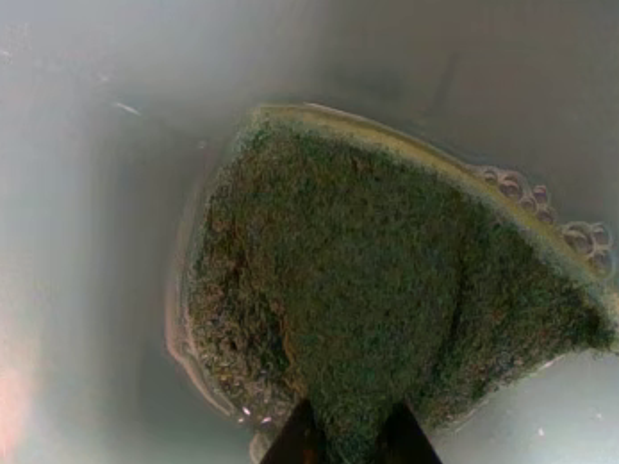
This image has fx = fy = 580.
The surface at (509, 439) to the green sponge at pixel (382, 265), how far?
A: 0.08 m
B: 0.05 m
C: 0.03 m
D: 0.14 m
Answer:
B
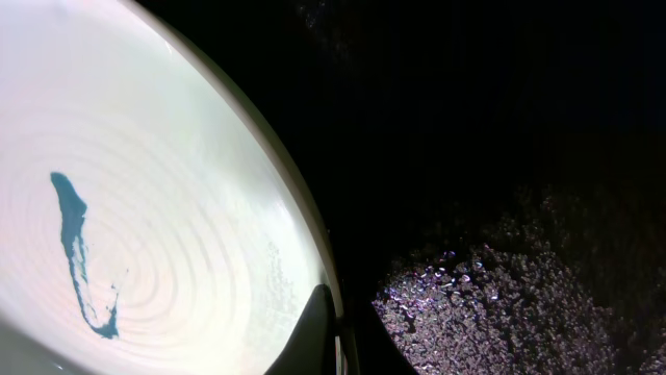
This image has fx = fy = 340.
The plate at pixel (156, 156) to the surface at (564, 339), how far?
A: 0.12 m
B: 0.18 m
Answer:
A
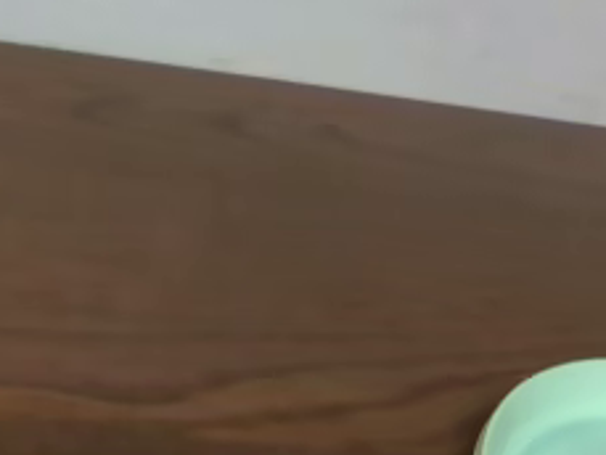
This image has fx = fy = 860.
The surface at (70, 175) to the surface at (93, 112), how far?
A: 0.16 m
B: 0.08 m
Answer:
B
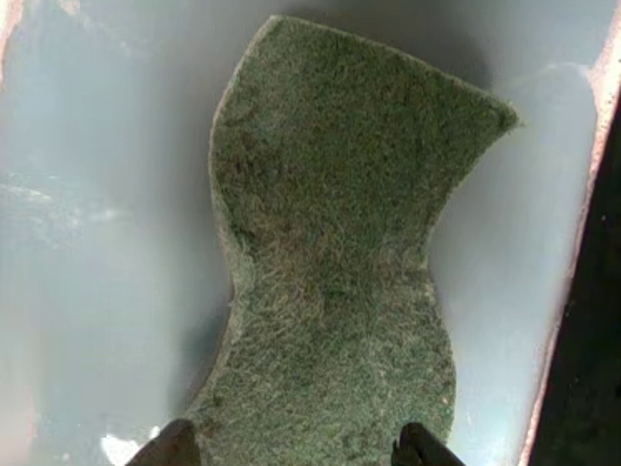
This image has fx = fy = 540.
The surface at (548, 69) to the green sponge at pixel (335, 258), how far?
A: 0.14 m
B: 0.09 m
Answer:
B
